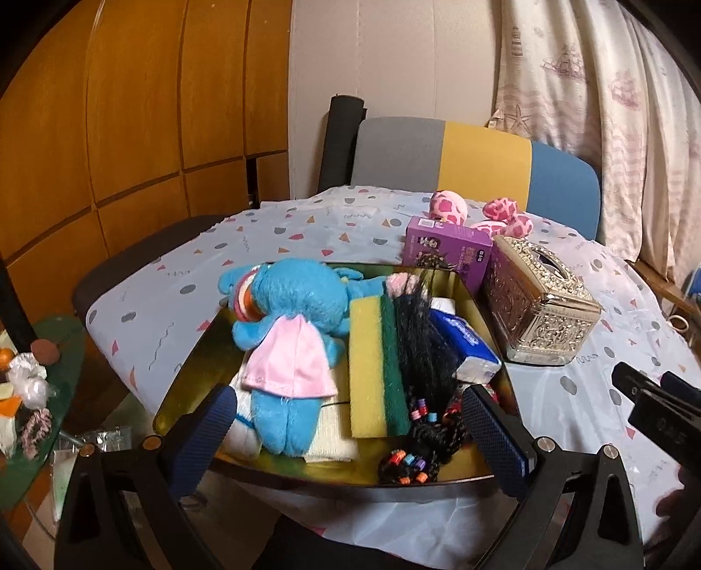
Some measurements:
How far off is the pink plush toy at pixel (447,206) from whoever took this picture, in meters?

about 0.420 m

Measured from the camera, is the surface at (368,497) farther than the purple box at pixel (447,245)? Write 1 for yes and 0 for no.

0

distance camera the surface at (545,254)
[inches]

about 12.1 in

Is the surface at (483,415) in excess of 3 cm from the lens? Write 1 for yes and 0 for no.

1

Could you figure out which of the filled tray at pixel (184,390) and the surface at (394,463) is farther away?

the filled tray at pixel (184,390)

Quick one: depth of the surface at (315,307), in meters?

about 0.200 m

